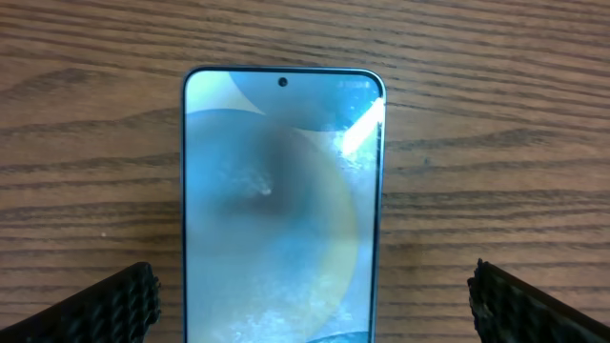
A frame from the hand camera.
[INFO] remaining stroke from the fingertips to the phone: 1 inch
